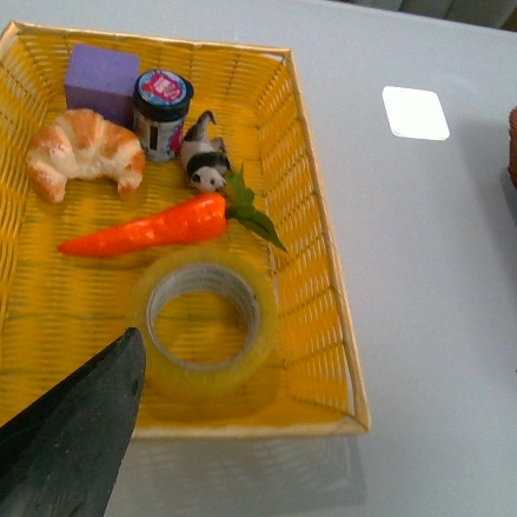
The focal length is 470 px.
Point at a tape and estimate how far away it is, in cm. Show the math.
Location: (193, 270)
Opposite edges: (183, 249), (227, 392)
Size in the image = sqrt((227 - 183)^2 + (392 - 249)^2) = 150 px
Physical size: about 11.3 cm
Distance = focal length * physical size / size in the image = 470 * 11.3 / 150 = 35.4 cm
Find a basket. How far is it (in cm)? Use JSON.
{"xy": [10, 315], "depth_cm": 34.9}
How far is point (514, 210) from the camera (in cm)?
54.1
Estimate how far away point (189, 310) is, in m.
0.389
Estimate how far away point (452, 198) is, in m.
0.533
